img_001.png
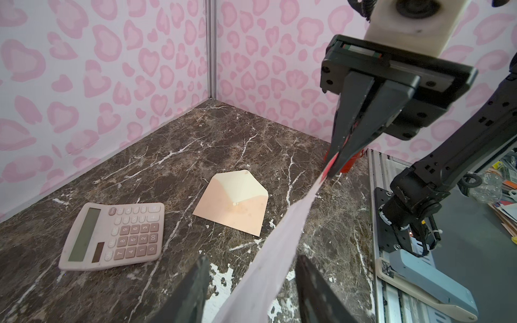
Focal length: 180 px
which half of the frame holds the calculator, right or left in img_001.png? left
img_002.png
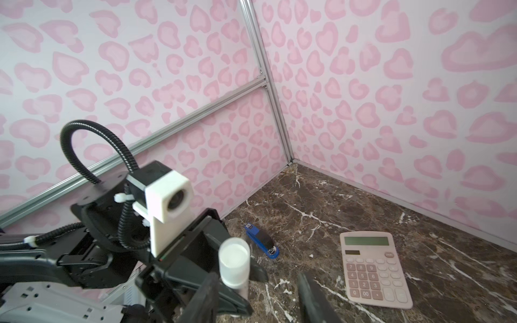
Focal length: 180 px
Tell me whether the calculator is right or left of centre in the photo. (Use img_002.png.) right
